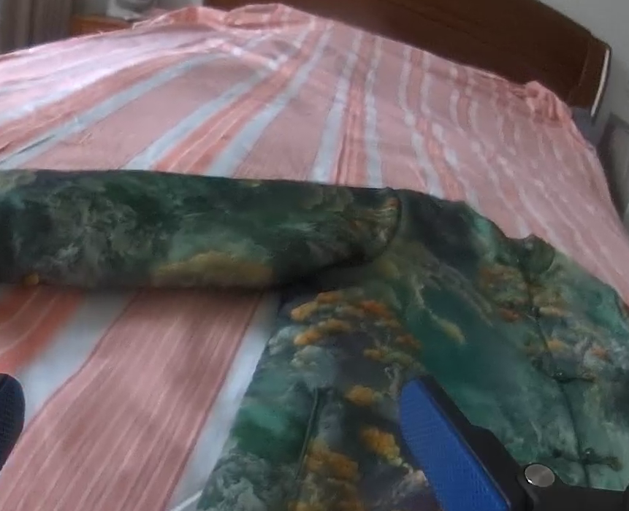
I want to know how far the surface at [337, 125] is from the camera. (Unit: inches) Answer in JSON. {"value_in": 34}
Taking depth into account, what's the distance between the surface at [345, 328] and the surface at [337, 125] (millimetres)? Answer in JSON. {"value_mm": 633}
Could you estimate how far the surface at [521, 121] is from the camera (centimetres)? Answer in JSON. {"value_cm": 165}
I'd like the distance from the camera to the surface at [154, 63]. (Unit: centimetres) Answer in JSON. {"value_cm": 77}
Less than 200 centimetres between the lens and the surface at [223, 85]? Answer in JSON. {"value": true}
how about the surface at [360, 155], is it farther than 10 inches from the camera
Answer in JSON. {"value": true}
